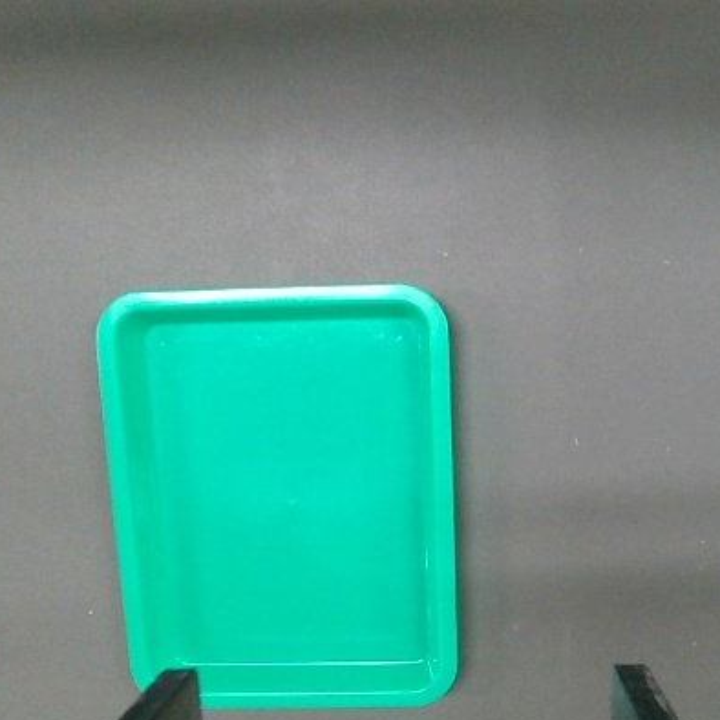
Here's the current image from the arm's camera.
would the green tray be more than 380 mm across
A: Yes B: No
B

